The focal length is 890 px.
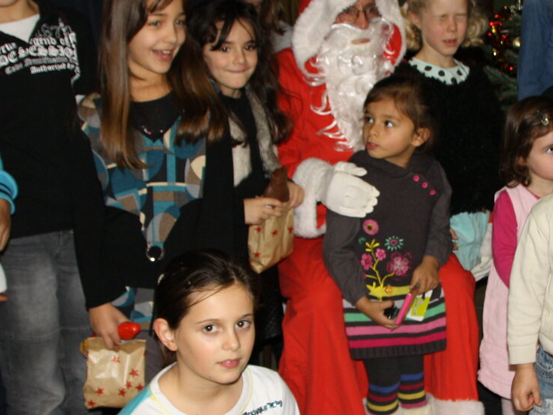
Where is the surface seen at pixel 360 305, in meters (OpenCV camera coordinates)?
(0.25, 0.30, 2.66)

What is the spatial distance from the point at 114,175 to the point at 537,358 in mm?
1225

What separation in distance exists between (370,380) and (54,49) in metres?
1.34

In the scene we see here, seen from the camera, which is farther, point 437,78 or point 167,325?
point 437,78

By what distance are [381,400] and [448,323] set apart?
32 centimetres

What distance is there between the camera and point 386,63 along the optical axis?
3.06 m

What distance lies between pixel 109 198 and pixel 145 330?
1.25 ft

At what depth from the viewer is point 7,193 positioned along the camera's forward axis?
95.7 inches

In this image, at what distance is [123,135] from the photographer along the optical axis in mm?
2396

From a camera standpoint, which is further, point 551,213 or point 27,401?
point 27,401

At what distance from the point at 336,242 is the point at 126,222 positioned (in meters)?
0.62

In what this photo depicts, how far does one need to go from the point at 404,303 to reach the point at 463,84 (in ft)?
2.56

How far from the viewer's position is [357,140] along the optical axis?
3.01m

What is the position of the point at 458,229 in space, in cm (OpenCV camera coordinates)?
(60, 7, 290)

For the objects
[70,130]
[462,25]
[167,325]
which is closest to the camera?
[167,325]

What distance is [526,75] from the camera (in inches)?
121

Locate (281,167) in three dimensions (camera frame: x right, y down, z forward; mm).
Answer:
(20, -125, 2778)

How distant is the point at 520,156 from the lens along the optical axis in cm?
254

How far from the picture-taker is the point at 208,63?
2633 mm

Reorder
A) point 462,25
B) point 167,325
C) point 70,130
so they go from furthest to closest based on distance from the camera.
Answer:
point 462,25 → point 70,130 → point 167,325

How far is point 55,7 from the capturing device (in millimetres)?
2579

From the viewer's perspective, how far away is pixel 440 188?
2.71m

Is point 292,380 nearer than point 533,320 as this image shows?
No
